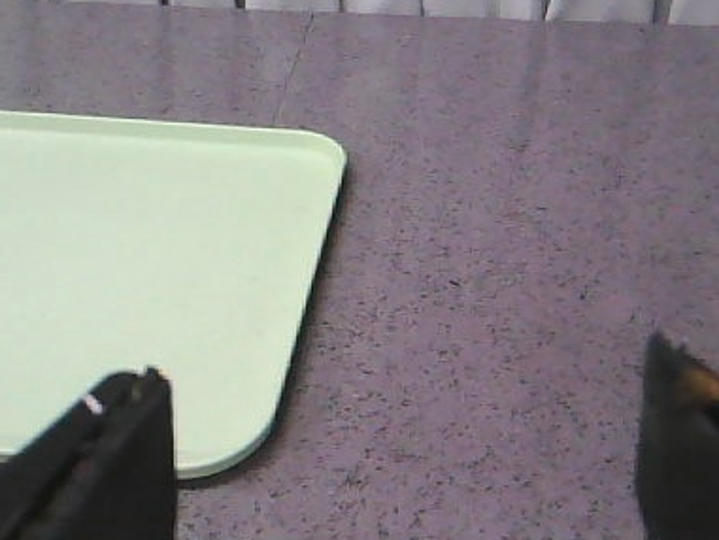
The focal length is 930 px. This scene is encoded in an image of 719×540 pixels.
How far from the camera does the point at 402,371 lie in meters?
0.425

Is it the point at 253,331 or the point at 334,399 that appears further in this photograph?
the point at 253,331

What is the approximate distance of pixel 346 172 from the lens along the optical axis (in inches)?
21.91

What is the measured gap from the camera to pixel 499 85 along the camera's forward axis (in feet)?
2.111

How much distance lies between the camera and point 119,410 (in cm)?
10.2

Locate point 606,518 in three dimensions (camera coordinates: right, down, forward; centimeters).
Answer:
(9.4, 9.4, 36.5)

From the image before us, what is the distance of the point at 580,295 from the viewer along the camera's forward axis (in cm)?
46.6

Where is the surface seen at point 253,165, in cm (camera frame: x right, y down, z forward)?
(-6.4, -6.3, 56.0)

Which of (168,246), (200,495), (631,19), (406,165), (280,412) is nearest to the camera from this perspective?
(200,495)

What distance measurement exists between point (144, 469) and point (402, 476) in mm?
283

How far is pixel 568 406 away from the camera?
40.9 centimetres

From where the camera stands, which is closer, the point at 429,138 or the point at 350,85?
the point at 429,138

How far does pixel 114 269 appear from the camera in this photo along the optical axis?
1.582 feet

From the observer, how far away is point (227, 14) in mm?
748

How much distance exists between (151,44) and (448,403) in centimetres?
42.1

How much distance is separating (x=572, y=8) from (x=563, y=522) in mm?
483

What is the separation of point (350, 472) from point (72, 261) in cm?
19.7

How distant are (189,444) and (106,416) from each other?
29.8cm

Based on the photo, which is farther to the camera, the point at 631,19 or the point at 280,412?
the point at 631,19

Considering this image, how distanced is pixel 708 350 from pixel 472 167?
0.186m

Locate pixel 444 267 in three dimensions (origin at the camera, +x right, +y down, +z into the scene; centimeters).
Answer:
(4.4, -0.2, 48.4)

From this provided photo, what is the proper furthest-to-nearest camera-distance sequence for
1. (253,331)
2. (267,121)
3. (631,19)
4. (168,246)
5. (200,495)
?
(631,19), (267,121), (168,246), (253,331), (200,495)

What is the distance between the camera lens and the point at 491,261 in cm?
48.8
